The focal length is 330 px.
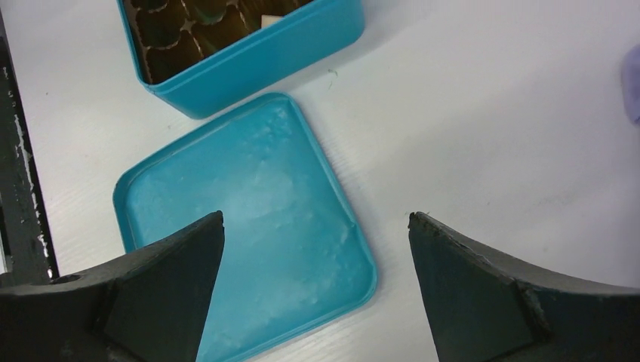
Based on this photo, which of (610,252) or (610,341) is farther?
(610,252)

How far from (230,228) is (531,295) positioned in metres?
0.232

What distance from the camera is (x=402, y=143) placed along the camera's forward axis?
9.83 inches

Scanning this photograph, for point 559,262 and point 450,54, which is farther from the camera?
point 450,54

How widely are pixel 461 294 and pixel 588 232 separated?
0.175m

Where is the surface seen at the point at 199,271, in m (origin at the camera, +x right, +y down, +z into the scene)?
(-0.042, 0.032, 0.116)

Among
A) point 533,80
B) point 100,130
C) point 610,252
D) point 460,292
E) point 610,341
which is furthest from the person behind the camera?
point 100,130

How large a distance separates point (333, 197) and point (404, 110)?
8.8 cm

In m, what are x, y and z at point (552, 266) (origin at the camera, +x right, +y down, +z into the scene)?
(0.152, 0.055, 0.210)

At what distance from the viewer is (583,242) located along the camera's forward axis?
209mm

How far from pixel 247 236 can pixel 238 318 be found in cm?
6.2

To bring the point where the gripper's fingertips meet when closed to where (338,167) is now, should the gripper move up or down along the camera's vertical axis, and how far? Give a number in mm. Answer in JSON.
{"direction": "up", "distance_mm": 29}

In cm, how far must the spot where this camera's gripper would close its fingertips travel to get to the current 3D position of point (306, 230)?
10.4

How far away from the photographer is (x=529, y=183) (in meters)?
0.223

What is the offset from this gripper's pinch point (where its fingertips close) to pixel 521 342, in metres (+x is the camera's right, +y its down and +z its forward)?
(0.044, 0.017, -0.082)

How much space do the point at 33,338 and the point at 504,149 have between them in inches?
10.16

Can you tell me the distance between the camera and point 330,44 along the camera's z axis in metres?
0.267

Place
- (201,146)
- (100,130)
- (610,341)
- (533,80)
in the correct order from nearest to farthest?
(610,341) → (533,80) → (201,146) → (100,130)

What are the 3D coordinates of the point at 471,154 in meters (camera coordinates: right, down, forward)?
(0.111, -0.020, 0.236)

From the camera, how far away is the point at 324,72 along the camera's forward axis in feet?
0.910

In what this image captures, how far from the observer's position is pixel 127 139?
0.311 m

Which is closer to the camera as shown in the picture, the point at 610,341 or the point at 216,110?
the point at 610,341

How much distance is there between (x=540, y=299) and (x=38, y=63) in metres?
0.491

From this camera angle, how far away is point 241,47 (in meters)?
0.236

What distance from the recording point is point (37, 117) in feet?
1.134

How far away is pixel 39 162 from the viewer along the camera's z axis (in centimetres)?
33.2

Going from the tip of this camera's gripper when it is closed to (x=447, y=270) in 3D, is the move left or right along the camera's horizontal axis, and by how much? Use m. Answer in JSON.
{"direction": "right", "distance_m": 0.043}
